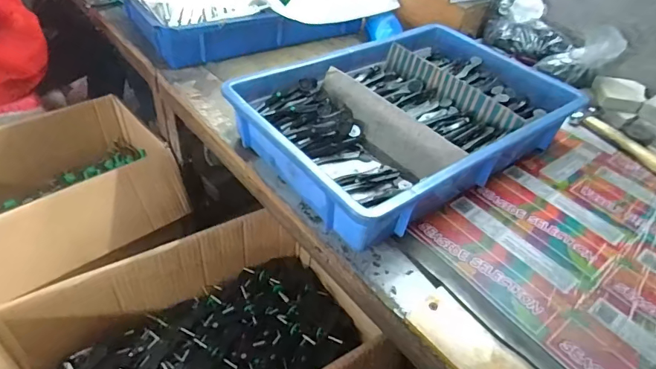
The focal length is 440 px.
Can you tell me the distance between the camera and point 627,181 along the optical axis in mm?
648

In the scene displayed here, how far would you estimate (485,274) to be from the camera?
474mm

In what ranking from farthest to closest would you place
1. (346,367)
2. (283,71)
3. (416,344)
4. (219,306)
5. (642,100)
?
(642,100) > (219,306) > (283,71) > (346,367) > (416,344)

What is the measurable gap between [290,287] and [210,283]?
0.134m

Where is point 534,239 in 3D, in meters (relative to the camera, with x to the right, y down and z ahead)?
(0.245, 0.065, 0.525)

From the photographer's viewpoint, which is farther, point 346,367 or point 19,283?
point 19,283

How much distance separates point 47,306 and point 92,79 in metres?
0.878

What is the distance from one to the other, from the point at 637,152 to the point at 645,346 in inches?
14.65

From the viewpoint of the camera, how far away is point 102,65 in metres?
1.239

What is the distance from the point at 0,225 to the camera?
0.670 meters

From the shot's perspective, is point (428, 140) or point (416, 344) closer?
point (416, 344)

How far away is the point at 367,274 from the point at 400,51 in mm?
414

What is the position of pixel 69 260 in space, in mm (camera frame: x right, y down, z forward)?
(-438, 129, 728)

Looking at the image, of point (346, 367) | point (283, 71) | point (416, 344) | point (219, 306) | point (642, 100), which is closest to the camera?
point (416, 344)

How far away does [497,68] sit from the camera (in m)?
0.728

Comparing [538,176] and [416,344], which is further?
[538,176]

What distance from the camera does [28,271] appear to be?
2.279 feet

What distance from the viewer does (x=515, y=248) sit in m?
0.510

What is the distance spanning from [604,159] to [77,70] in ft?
4.209

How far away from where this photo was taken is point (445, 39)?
30.66 inches

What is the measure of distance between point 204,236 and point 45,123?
19.54 inches

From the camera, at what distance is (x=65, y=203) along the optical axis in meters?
0.720

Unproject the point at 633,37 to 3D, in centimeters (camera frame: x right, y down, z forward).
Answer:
(52.7, -25.4, 76.1)
